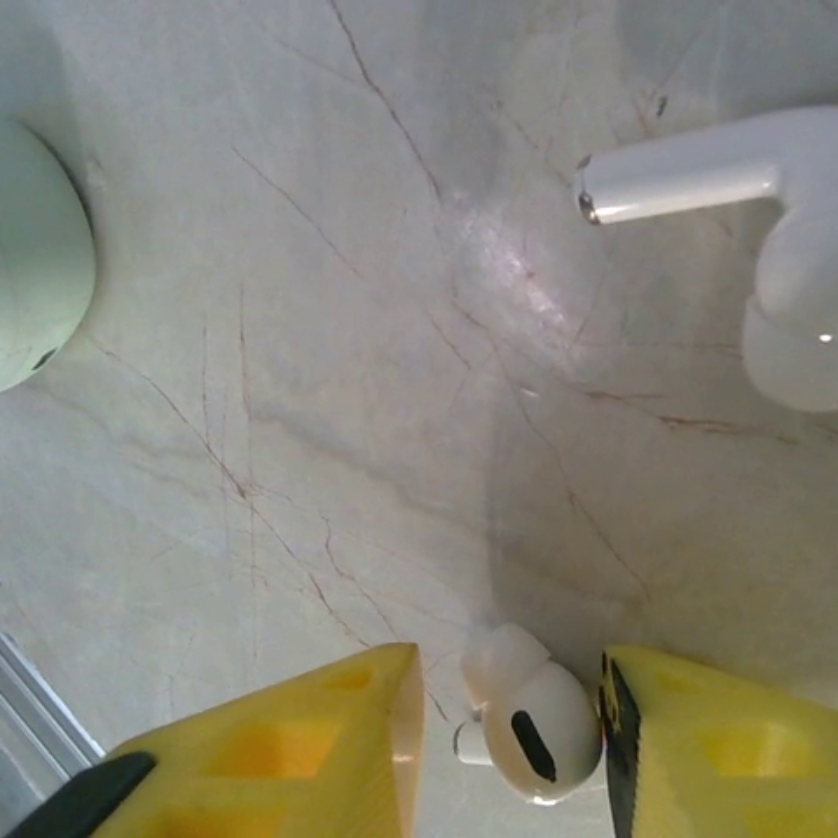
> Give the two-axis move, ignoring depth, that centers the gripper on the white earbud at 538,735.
0.3 cm to the right; 0.3 cm down.
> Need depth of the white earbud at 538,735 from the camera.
8.8 cm.
